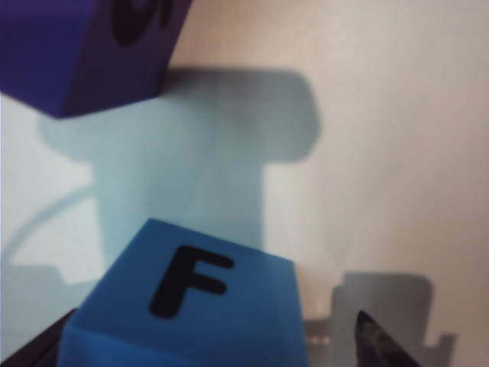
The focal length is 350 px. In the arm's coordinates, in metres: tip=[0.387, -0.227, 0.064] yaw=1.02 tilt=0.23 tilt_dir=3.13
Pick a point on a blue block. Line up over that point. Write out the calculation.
Blue block: at (190, 306)
Going straight down, the gripper lands at: (234, 269)
Offset right in the picture ~ -0.004 m
Offset up in the picture ~ 0.013 m, ignoring height (the point only appears below the landing spot because of the viewpoint)
Picture right, in the arm's axes = (cos(yaw), sin(yaw)) = (cos(1.02), sin(1.02)) = (0.523, 0.852)
Picture up, in the arm's axes = (-sin(yaw), cos(yaw)) = (-0.852, 0.523)
Move = offset right * picture right + offset up * picture up = -0.004 * (0.523, 0.852) + 0.013 * (-0.852, 0.523) = (-0.013, 0.003) m
Target = tip + move = (0.387, -0.227) + (-0.013, 0.003) = (0.374, -0.224) m
Length of the move = sqrt((-0.013)**2 + 0.003**2) = 0.013 m
Lined up to begin with (within 0.02 m)? 0.013 < 0.02, so yes
